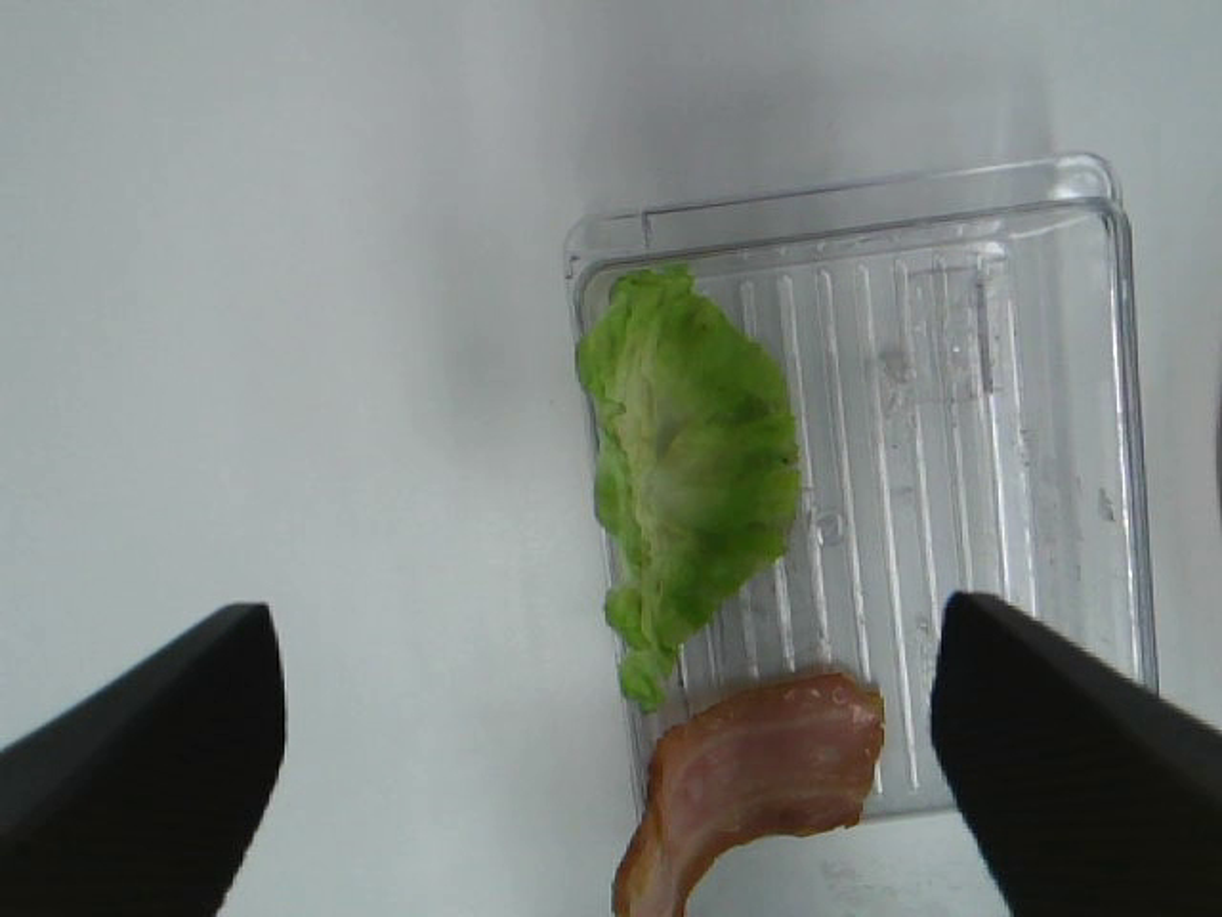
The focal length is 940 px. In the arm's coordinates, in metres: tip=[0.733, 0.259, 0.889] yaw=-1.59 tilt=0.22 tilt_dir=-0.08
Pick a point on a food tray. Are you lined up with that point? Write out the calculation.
Food tray: pixel (944, 316)
Spot straight below the gripper: (594, 504)
Error right in the image ~ 0.102 m
Error up in the image ~ 0.040 m
Image right, in the arm's axes = (cos(yaw), sin(yaw)) = (cos(-1.59), sin(-1.59)) = (-0.019, -1.000)
Image up, in the arm's axes = (-sin(yaw), cos(yaw)) = (1.000, -0.019)
Move = error right * image right + error up * image up = 0.102 * (-0.019, -1.000) + 0.040 * (1.000, -0.019) = (0.038, -0.103) m
Target = tip + move = (0.733, 0.259) + (0.038, -0.103) = (0.771, 0.156) m
Length of the move = sqrt(0.038**2 + (-0.103)**2) = 0.110 m
Lined up (within 0.02 m)? 0.110 >= 0.02, so no
